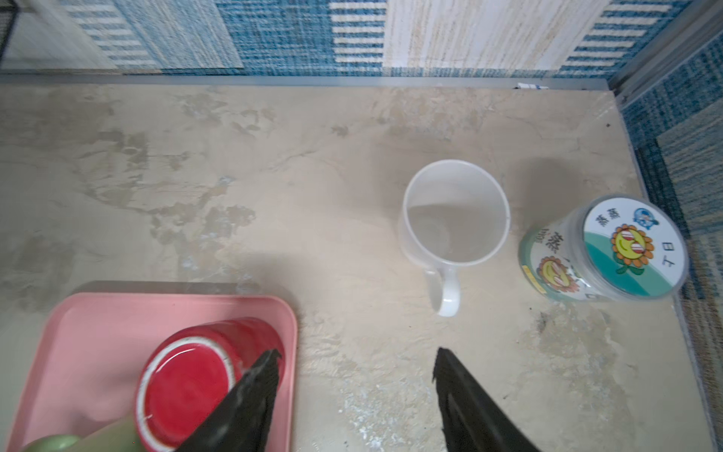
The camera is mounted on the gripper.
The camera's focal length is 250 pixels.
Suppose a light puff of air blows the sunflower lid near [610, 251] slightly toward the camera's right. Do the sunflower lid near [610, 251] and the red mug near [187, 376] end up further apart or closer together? Further apart.
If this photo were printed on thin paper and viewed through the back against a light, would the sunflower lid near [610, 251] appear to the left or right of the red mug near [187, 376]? Left.
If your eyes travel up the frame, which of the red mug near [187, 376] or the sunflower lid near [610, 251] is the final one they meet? The sunflower lid.
